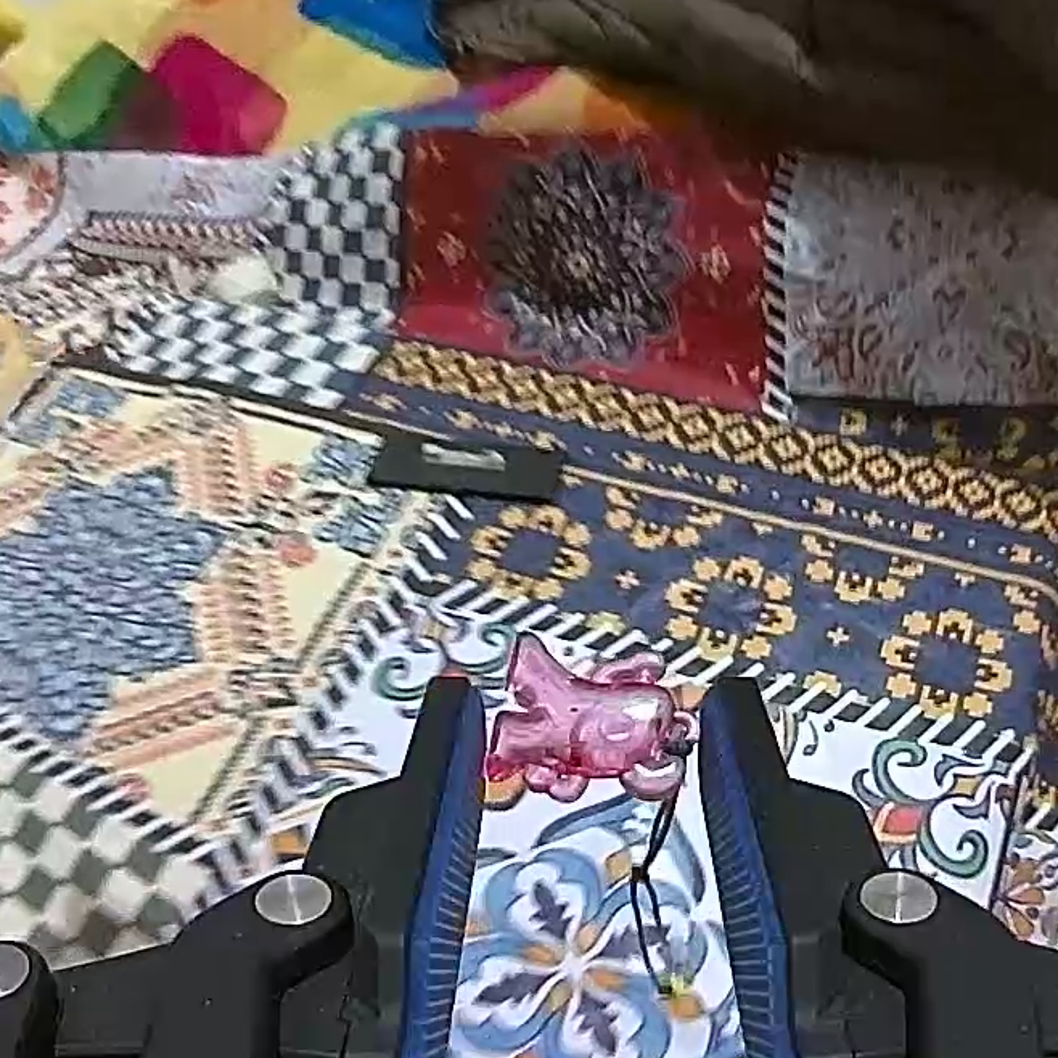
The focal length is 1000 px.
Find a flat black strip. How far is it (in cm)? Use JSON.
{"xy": [471, 470], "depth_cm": 36.1}
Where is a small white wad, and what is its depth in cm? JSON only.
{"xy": [246, 277], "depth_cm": 51.8}
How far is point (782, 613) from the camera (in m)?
0.31
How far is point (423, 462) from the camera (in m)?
0.37
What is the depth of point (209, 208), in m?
0.60
